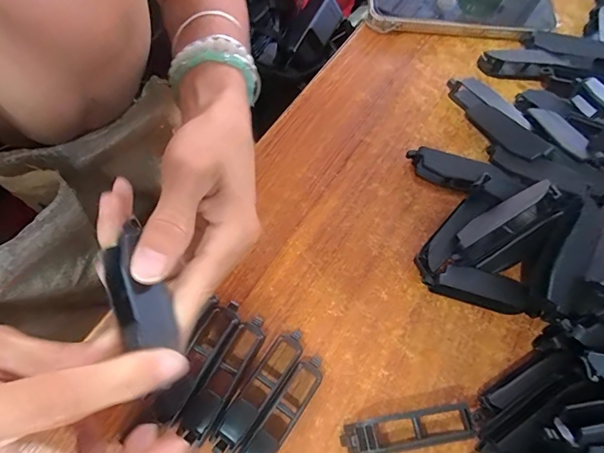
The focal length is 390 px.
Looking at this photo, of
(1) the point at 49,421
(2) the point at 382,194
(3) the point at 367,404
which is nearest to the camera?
(1) the point at 49,421

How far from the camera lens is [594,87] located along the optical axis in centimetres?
30.5

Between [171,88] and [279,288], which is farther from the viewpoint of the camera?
[171,88]

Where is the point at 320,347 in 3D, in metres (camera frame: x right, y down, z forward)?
(0.011, 0.076, 0.242)

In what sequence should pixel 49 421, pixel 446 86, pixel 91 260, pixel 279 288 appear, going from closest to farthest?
pixel 49 421
pixel 279 288
pixel 446 86
pixel 91 260

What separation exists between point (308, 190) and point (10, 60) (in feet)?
0.615

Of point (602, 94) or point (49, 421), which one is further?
point (602, 94)

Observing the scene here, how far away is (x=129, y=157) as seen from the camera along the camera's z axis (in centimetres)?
43.5

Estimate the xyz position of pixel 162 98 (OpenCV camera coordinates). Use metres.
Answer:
(-0.121, -0.110, 0.334)

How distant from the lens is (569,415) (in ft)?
0.648

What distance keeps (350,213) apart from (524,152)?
12.9 cm

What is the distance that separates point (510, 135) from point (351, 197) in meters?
0.123

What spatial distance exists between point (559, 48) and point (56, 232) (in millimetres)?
450

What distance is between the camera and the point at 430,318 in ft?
0.835

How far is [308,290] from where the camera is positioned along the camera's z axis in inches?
10.06

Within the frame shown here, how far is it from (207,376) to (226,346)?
19 mm

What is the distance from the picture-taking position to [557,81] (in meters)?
0.322

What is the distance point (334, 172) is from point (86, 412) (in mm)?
216

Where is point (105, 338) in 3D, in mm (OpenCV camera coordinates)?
(-82, 47, 160)

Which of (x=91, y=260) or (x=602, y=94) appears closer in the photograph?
(x=602, y=94)

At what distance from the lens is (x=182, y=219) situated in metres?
0.168

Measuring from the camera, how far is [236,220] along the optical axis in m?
0.182

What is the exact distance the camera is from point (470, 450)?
226 millimetres
